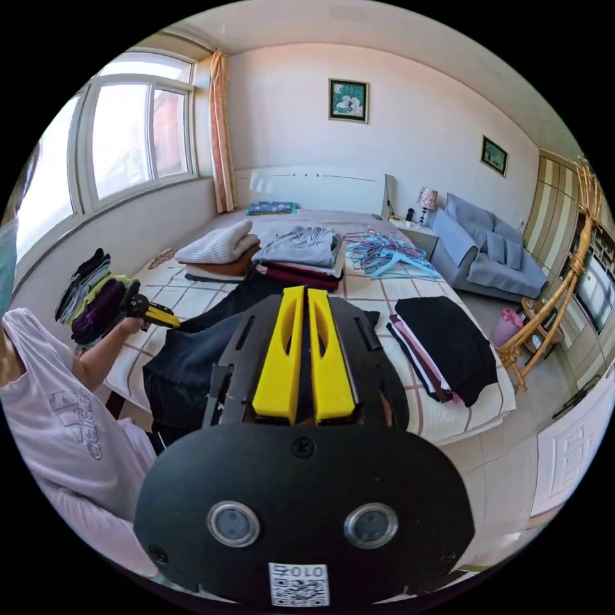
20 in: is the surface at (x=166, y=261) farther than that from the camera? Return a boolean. True
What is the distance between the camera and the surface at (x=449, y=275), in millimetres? 1439 mm
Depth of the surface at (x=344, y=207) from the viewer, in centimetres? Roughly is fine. 182 cm
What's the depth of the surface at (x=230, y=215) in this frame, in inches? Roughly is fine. 65 in
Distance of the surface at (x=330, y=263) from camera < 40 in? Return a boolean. True
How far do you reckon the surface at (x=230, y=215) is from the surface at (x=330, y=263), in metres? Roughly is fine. 1.65 m
